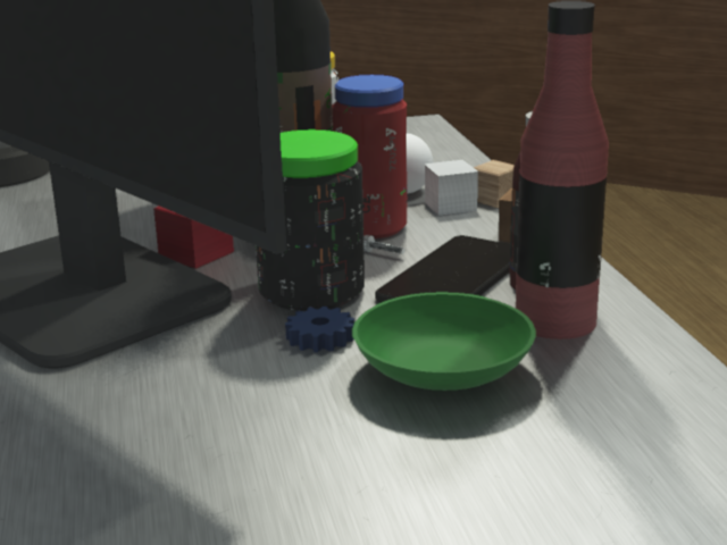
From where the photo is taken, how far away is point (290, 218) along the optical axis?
2.649 feet

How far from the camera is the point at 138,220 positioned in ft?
3.402

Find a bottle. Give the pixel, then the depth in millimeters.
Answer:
(562,185), 744 millimeters

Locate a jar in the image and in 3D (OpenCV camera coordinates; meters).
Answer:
(378,147), at (0.013, -0.107, 0.941)

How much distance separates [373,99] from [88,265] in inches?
10.72

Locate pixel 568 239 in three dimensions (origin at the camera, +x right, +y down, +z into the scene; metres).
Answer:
(0.141, -0.023, 0.758)

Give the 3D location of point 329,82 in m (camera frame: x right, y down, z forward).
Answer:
(-0.029, -0.166, 0.958)

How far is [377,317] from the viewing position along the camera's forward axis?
0.774 meters

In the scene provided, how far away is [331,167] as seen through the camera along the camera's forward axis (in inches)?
31.49

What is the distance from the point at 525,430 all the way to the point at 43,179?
0.681 metres

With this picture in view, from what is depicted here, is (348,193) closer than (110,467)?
No

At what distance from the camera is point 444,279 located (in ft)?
2.857

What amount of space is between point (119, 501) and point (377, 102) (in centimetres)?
44.1

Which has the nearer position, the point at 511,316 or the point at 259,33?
the point at 259,33

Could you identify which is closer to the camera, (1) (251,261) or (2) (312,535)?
(2) (312,535)

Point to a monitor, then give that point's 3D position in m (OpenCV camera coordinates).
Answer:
(116, 124), at (-0.168, -0.101, 0.748)

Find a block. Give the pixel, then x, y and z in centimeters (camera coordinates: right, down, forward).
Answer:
(493, 182), at (12.3, -8.5, 103.9)

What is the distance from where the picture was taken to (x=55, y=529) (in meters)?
0.592

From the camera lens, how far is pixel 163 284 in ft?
2.857

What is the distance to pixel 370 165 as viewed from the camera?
94.7 centimetres

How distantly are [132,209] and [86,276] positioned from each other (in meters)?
0.208
